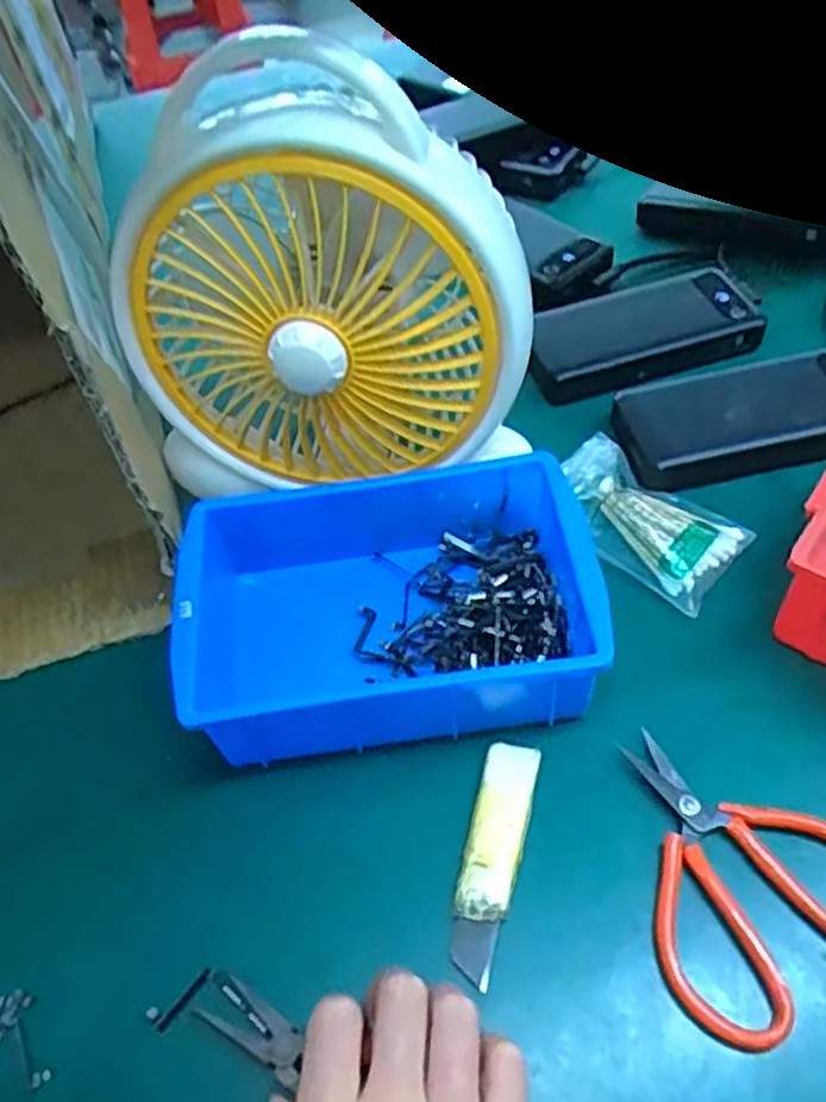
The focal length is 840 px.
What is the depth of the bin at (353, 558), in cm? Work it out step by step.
Edge pixels: (169, 644), (606, 583)
Real span across the view ≈ 22.2 cm
Span in pixels = √((606 - 169)² + (644 - 583)²) = 441 px
Distance = focal length · real span / span in pixels = 840 · 22.2 / 441 = 42.3 cm
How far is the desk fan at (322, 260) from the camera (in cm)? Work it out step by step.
Edge pixels: (298, 26), (298, 488)
Real span across the view ≈ 23.6 cm
Span in pixels = 488 - 26 = 462 px
Distance = focal length · real span / span in pixels = 840 · 23.6 / 462 = 42.9 cm
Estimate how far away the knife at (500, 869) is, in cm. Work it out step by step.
Edge pixels: (518, 745), (464, 977)
Real span across the view ≈ 10.6 cm
Span in pixels = √((518 - 464)² + (977 - 745)²) = 238 px
Distance = focal length · real span / span in pixels = 840 · 10.6 / 238 = 37.4 cm
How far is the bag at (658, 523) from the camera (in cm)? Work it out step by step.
Edge pixels: (561, 463), (725, 572)
Real span across the view ≈ 11.1 cm
Span in pixels = √((725 - 561)² + (572 - 463)²) = 197 px
Distance = focal length · real span / span in pixels = 840 · 11.1 / 197 = 47.3 cm
